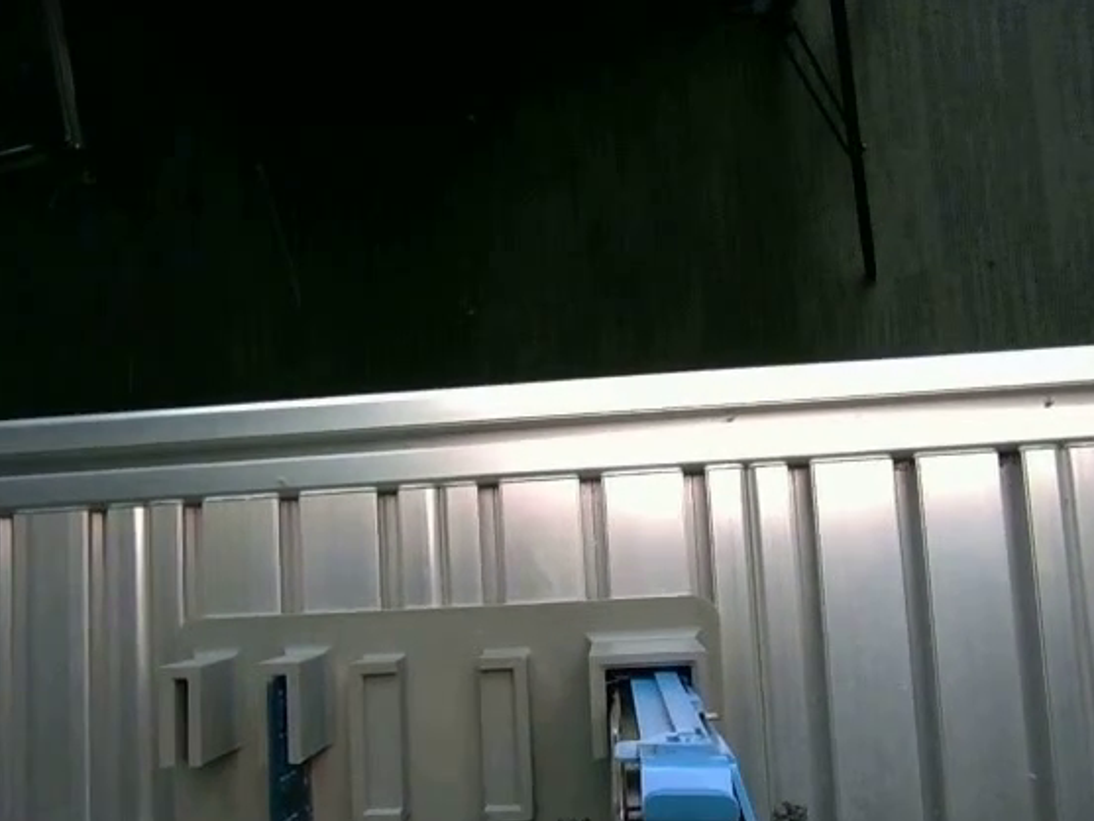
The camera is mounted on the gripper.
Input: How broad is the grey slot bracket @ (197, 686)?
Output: ~2.5 cm.
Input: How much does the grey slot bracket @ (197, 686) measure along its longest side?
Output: ~3.9 cm.
